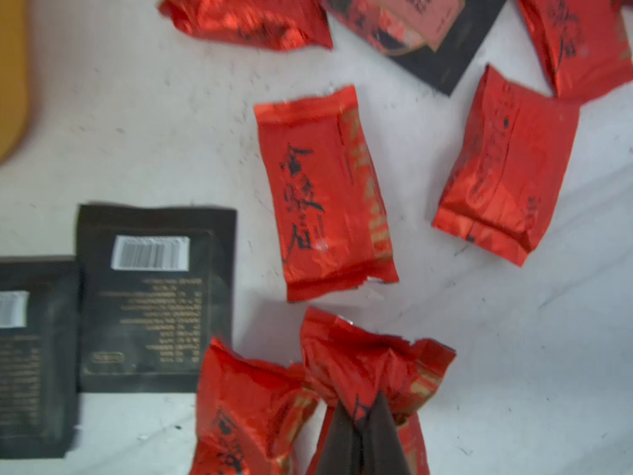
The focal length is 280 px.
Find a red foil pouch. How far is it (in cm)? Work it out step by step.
Pixel: (278, 25)
Edges: (174, 25), (327, 25)
Apparent size = 327 - 174 = 153 px
Actual size ≈ 8.2 cm
Distance = focal length · actual size / apparent size = 280 · 8.2 / 153 = 15.0 cm
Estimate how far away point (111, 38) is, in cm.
15.6
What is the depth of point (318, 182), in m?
0.138
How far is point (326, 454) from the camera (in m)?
0.068
